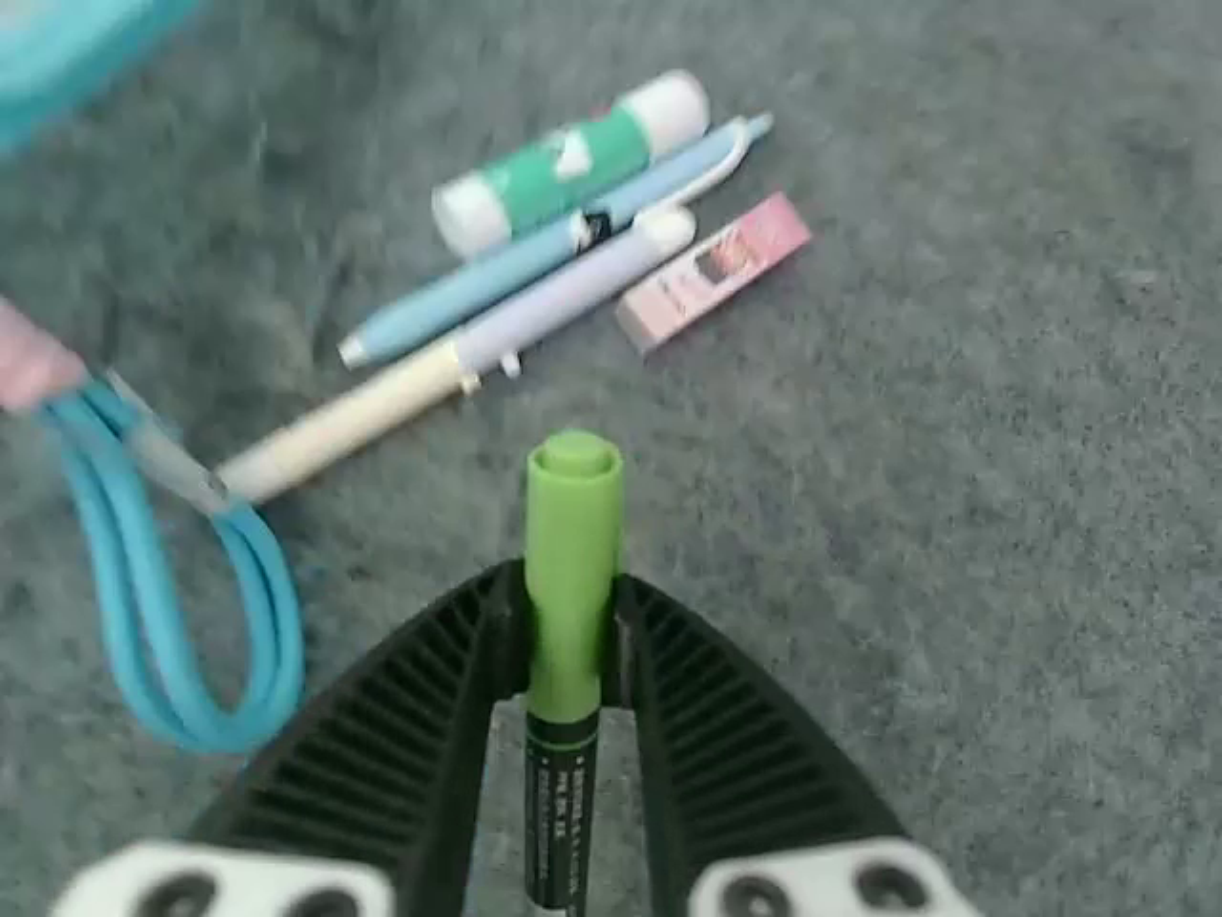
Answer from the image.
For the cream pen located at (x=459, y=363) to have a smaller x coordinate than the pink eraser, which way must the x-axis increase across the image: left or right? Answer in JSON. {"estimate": "right"}
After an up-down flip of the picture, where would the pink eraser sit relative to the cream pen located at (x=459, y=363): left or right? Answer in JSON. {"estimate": "right"}
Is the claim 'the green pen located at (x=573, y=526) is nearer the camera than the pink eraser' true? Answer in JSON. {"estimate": "yes"}
